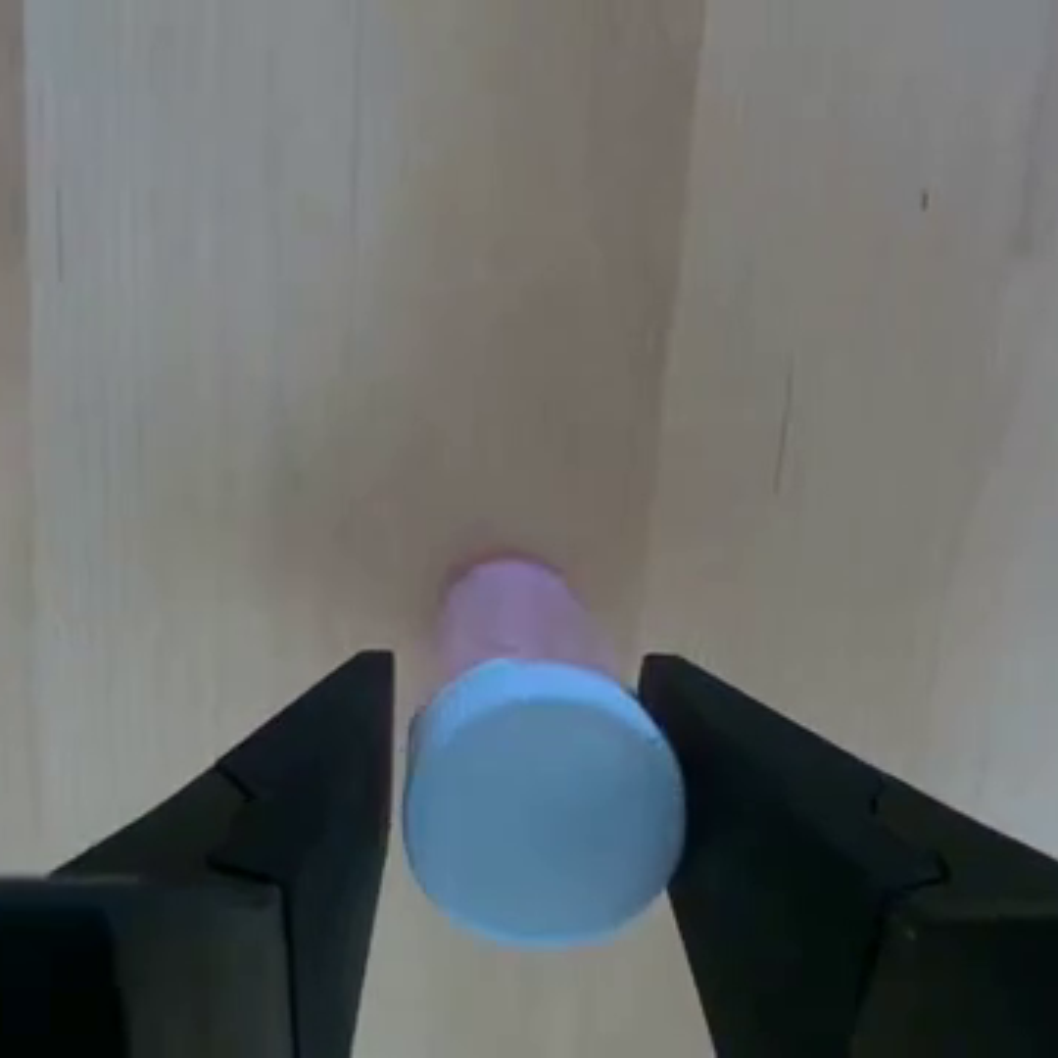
Planning a pinch grasp on the pale blue cap near [433, 824]: how wide is it in metres?
=> 0.024
How much distance separates the camera from the medicine bottle near [545, 800] in metres?
=> 0.082
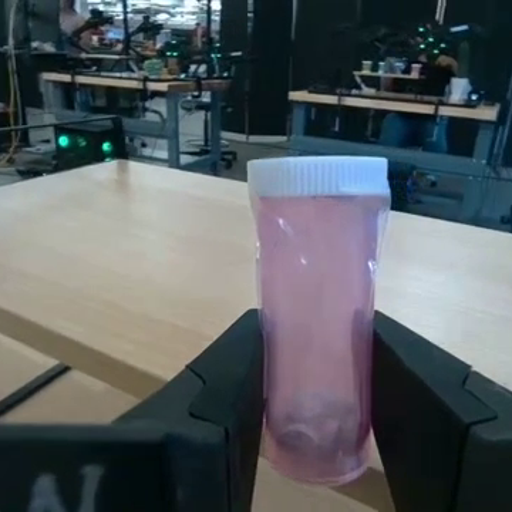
Planning a pinch grasp on the pink bottle near [316, 334]: how wide is it in metres?
=> 0.022
How much distance separates the camera from the pink bottle near [316, 334] in metres?
=> 0.084
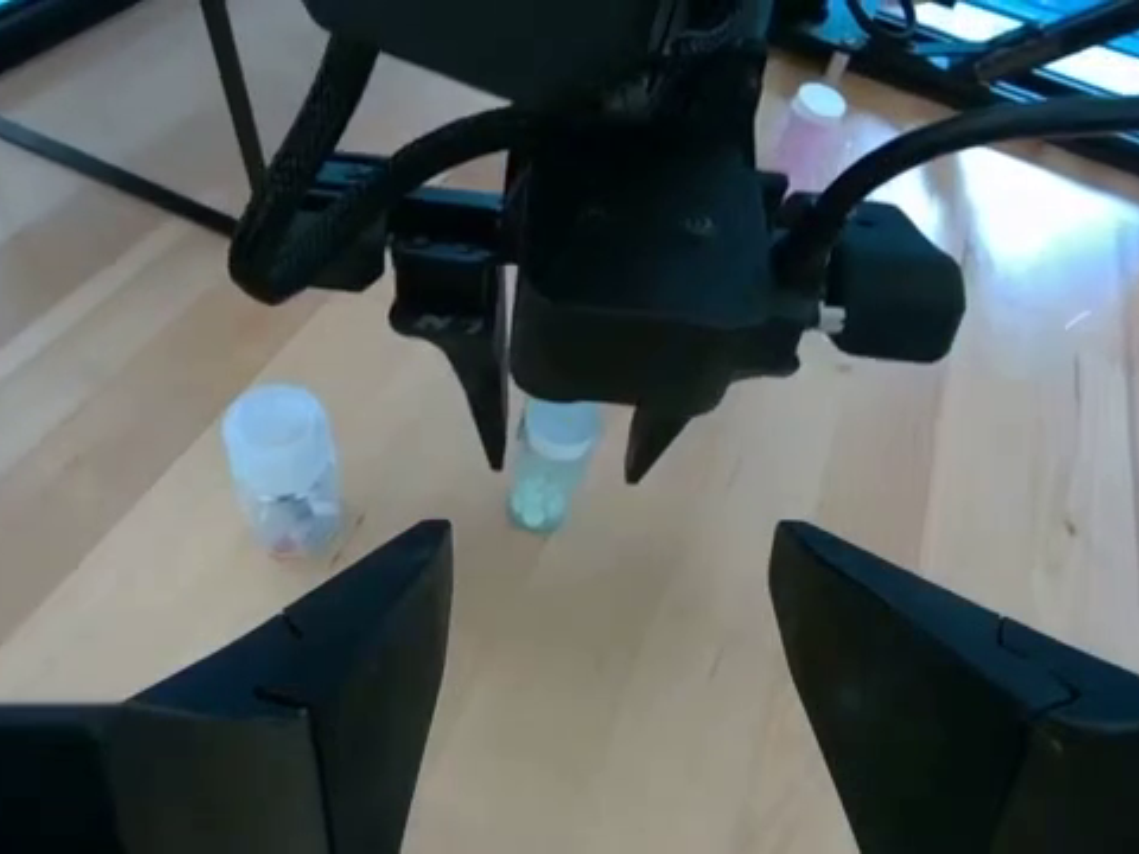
Planning a pinch grasp on the white-capped bottle near [283, 470]: how wide is it in metres?
=> 0.033
How much distance separates the camera from the white-capped bottle near [283, 470] in metres?
=> 0.237
